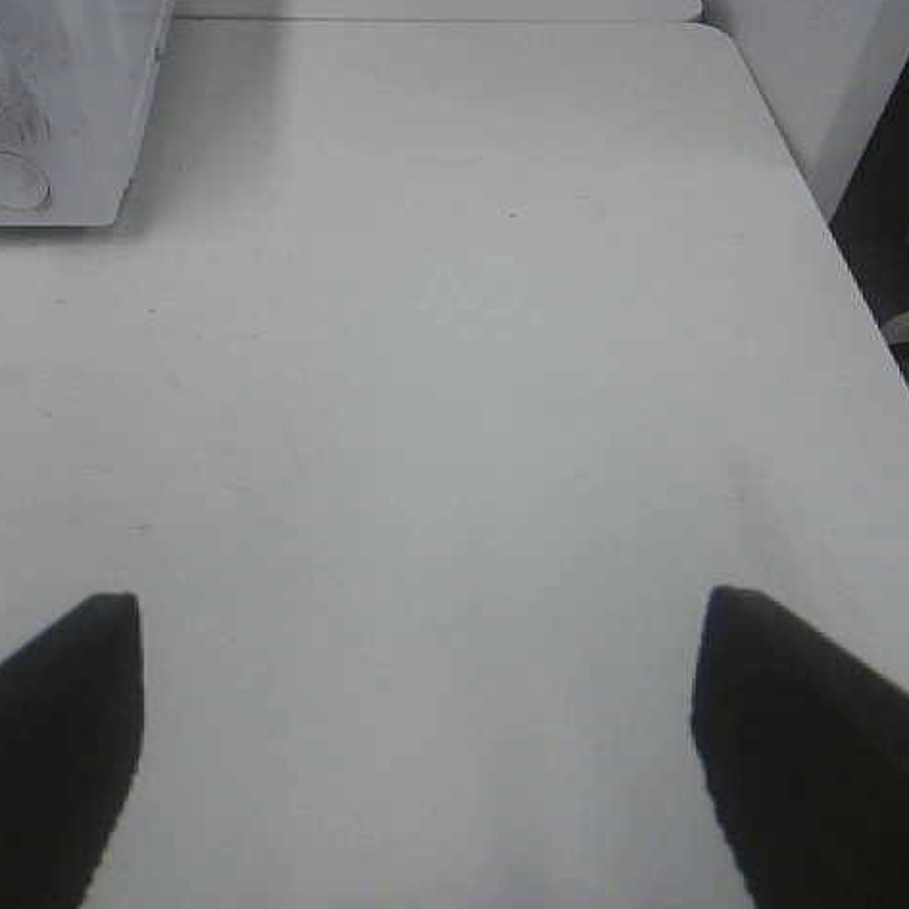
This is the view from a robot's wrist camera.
* **the round button at (12, 183) left/right from fingers (cm; positive means left):** 20
* **forward gap from the gripper tips along the gripper's pointing direction to the round button at (12, 183) (cm):** 40
